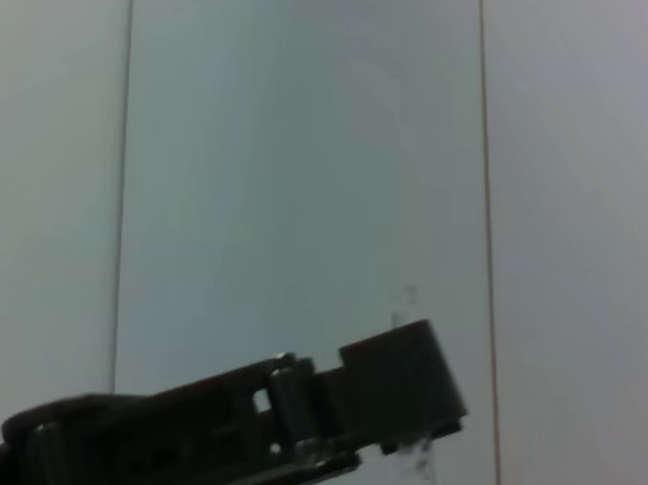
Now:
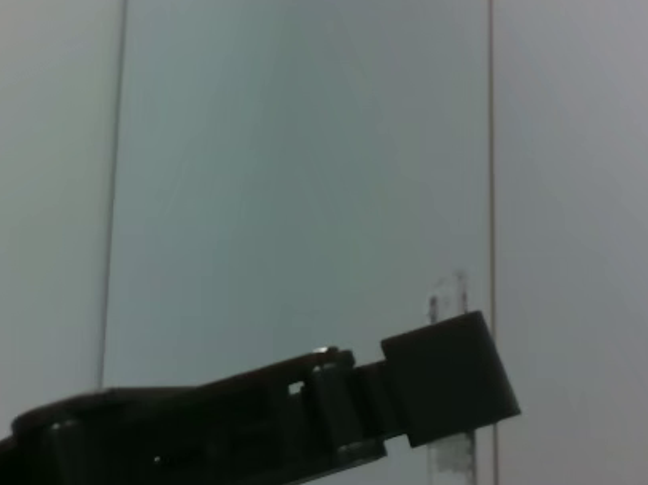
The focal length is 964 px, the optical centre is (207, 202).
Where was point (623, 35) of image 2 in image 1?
[601, 67]
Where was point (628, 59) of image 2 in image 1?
[606, 90]
